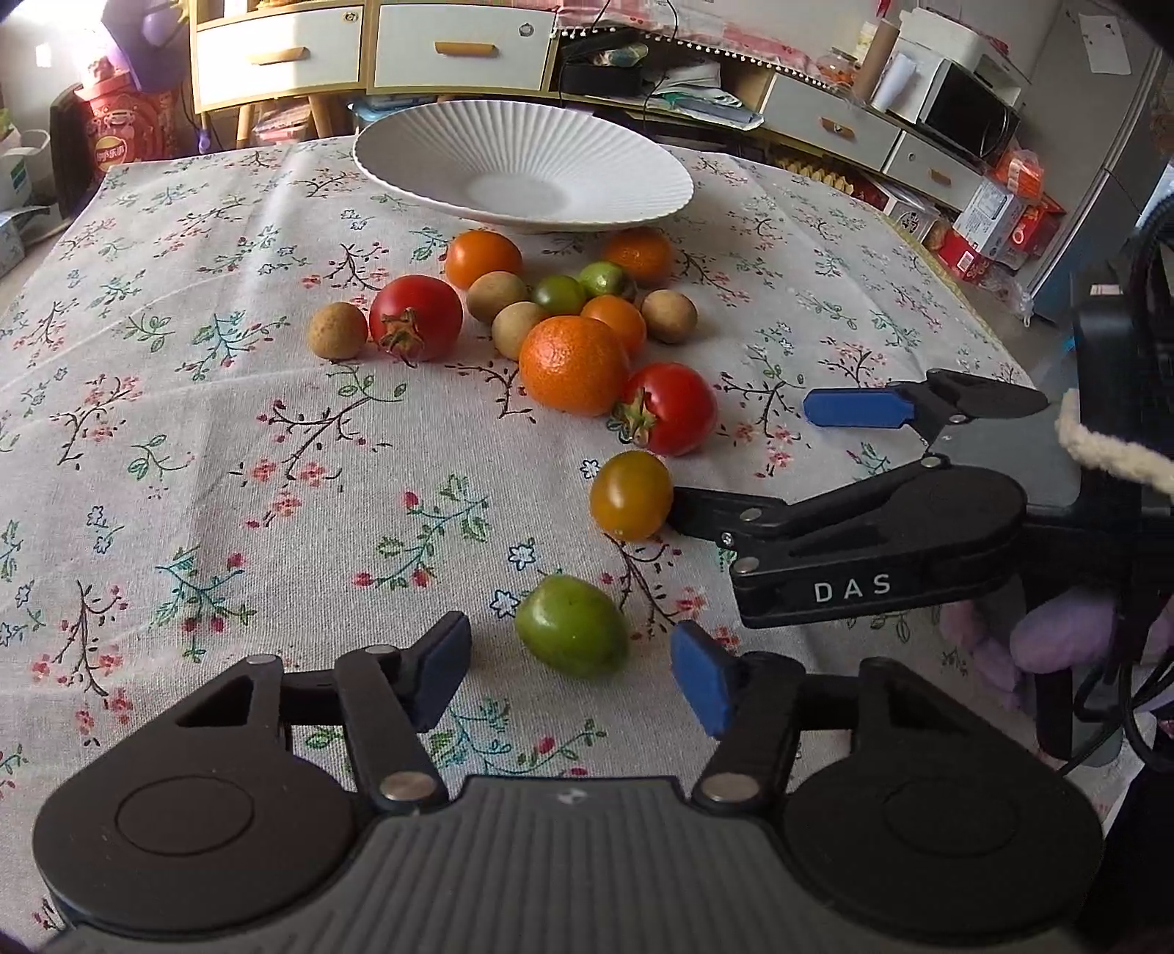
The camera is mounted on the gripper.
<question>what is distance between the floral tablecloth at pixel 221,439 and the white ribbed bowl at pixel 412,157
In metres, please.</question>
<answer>0.224</answer>
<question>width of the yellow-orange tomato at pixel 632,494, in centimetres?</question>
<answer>2.8</answer>
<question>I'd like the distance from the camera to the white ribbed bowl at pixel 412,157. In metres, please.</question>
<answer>0.287</answer>
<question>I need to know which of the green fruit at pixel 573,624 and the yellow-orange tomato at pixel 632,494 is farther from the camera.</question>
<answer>yellow-orange tomato</answer>
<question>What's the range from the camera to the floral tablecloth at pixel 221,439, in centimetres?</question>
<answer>18.1</answer>
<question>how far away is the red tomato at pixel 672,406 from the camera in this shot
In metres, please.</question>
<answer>0.199</answer>
